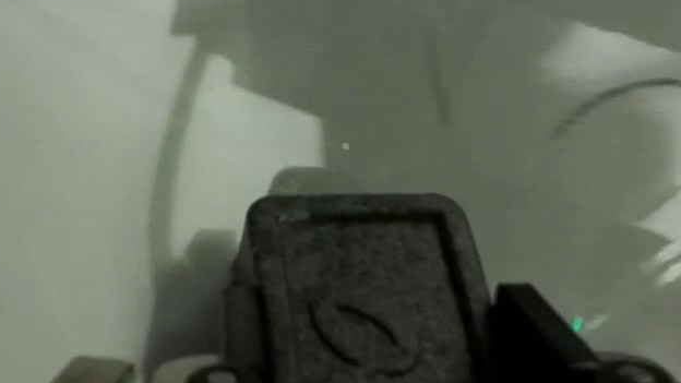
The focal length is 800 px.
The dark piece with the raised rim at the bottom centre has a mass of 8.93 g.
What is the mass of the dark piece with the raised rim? 8.93 g
How far apart, point to point, are the point at pixel <366, 270> and the spot at <558, 72>? 157 mm
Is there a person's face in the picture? No, there is no face in view.
How far from the camera would you say the spot at <332, 211> is? 170 mm
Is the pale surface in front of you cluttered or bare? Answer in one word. Bare
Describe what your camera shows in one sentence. A dark, rounded-cornered piece with a raised rim and curved markings sits at the bottom centre, in front of a pale, shiny surface with grey shadows or reflections across it.
Report the depth value at the spot at <115, 332>. 235 mm
What's the camera's distance to the point at pixel <366, 270>? 164 mm
